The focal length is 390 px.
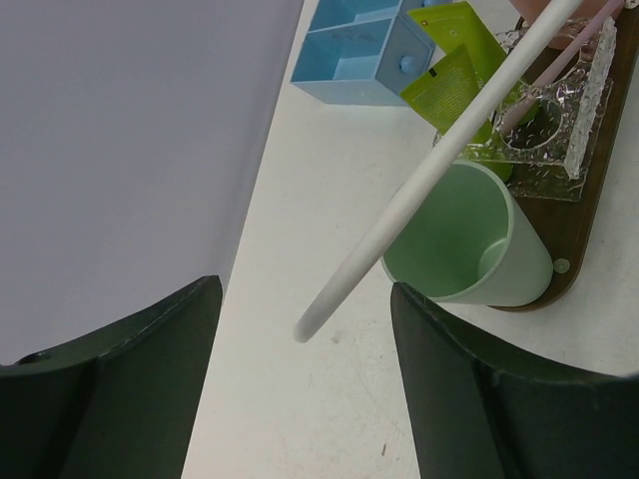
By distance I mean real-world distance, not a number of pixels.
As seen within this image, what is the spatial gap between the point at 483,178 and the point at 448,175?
2.3cm

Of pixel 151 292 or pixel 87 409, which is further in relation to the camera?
pixel 151 292

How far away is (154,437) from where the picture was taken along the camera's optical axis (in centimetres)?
9.3

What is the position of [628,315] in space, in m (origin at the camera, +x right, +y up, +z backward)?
(0.227, -0.052, -0.283)

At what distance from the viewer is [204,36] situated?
2.081 ft

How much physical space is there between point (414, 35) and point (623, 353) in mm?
373

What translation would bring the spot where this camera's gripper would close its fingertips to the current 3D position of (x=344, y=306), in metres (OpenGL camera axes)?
(0.038, -0.058, -0.321)

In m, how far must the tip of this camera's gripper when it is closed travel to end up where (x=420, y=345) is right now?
0.056

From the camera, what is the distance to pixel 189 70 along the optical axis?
2.043 ft

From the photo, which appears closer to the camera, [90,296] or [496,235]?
[496,235]

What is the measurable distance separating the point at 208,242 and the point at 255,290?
0.139 metres

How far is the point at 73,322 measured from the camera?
1.782ft

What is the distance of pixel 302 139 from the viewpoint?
61.3 centimetres

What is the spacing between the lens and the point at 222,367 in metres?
0.614

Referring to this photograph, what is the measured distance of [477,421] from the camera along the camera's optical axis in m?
0.068

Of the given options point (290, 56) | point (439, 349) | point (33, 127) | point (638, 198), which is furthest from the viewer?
point (290, 56)

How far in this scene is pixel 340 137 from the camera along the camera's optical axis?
549 millimetres

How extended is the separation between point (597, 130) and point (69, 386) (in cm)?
36.6

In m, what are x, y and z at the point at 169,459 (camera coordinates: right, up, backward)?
(-0.039, -0.056, -0.102)

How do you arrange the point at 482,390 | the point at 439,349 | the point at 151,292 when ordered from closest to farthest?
the point at 482,390, the point at 439,349, the point at 151,292

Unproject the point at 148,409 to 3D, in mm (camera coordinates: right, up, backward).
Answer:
(-39, -38, -89)

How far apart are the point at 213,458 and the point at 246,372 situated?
0.139 m

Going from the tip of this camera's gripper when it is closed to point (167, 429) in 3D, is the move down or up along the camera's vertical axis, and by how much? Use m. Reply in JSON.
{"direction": "down", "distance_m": 0.031}

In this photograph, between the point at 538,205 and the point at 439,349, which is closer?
the point at 439,349

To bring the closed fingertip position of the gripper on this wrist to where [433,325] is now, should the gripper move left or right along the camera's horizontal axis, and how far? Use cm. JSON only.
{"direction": "right", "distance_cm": 3.4}

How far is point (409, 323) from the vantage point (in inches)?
4.65

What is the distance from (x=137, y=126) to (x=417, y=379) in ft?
1.942
